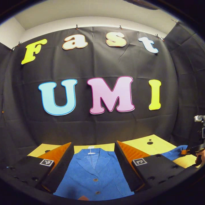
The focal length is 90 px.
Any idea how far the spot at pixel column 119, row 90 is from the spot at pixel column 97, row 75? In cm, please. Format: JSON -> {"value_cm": 21.2}
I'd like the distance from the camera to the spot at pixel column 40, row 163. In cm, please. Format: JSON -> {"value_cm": 5.3}
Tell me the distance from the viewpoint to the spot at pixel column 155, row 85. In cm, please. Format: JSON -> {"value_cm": 70.8}
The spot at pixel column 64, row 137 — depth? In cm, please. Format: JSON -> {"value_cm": 72.3}
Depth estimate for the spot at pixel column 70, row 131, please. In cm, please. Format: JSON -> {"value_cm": 72.0}
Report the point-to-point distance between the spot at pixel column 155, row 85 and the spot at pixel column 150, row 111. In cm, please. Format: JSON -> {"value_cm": 27.0}
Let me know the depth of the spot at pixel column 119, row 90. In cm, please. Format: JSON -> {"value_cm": 69.1}
